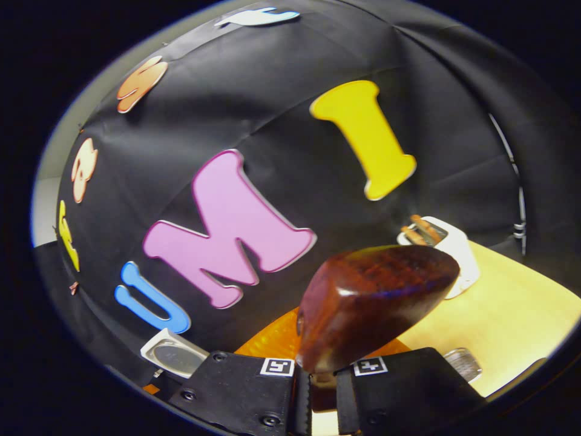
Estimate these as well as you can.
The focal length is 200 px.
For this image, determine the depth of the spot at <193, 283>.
Around 40.7 centimeters.
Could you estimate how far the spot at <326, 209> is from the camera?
Looks like 39.9 centimeters.
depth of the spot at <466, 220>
Approximately 40.5 centimeters.
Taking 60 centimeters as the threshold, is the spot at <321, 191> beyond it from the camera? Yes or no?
no
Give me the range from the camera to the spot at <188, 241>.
That's 37.9 centimeters.
